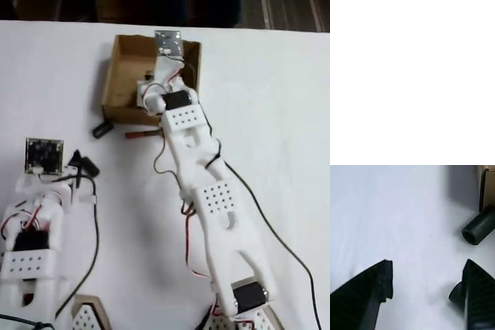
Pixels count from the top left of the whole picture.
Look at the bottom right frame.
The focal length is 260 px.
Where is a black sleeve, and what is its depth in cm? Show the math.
Location: (483, 225)
Edges: (475, 217), (489, 232)
Size in the image = √((489 - 475)² + (232 - 217)²) = 21 px
Physical size ≈ 1.7 cm
Distance = focal length · physical size / size in the image = 260 · 1.7 / 21 = 21.0 cm
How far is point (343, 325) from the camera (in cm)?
8.7
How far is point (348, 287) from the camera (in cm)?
10.9
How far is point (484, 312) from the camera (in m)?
0.092
